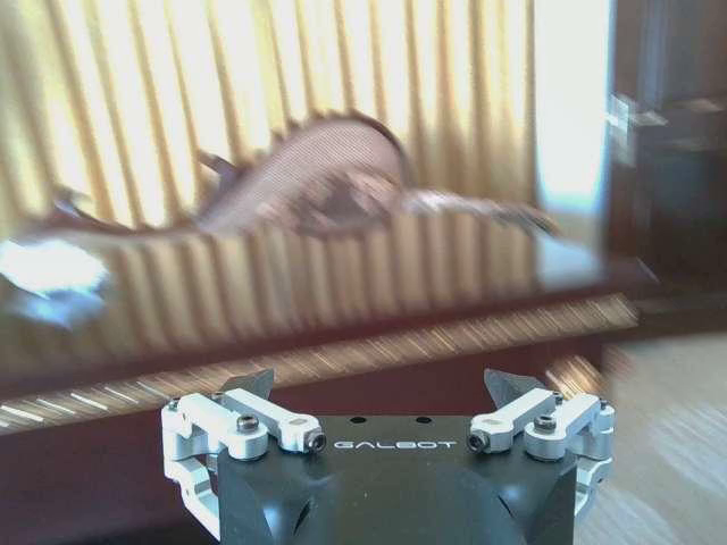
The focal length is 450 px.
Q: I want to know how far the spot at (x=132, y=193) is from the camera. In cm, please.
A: 221.5
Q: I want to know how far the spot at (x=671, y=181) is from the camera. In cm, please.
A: 155.1
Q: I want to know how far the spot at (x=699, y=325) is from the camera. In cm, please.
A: 166.4
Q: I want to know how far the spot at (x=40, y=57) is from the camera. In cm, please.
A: 193.1
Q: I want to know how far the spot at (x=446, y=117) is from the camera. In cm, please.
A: 229.5
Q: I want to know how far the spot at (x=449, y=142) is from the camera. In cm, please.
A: 234.7
